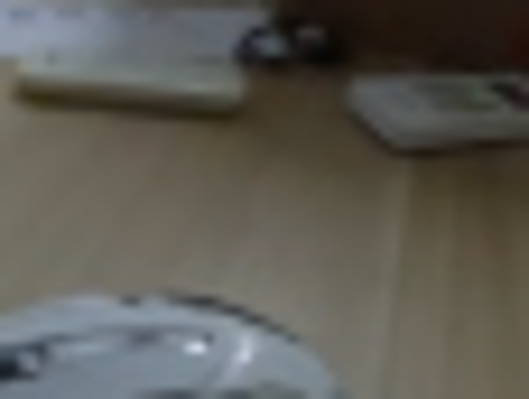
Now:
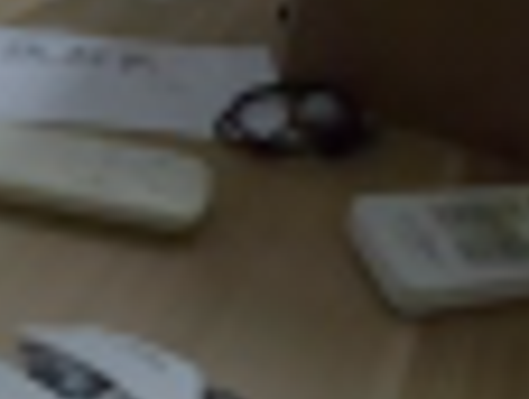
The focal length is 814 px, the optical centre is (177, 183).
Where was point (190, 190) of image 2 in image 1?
[231, 82]
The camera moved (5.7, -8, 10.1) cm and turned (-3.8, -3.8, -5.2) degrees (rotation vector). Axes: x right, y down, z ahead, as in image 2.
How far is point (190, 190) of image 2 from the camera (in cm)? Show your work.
Match in image 1: (231, 82)
Lens distortion: small
Corrected for the turn = (231, 82) rotated by (3.8, 3.8, 5.2) degrees = (298, 34)
Disparity in y = 34 - 190 = -156 px
Pixels from centre = 34 - 183 = -149 px
Depth = (focal length · move down - pixels from centre · move ahead) / disparity = (814 · (-8) - (-149) · 10.1) / (-156) = (-6512 - (-1504.9)) / (-156) = -5007.1 / (-156) = 32.1 cm
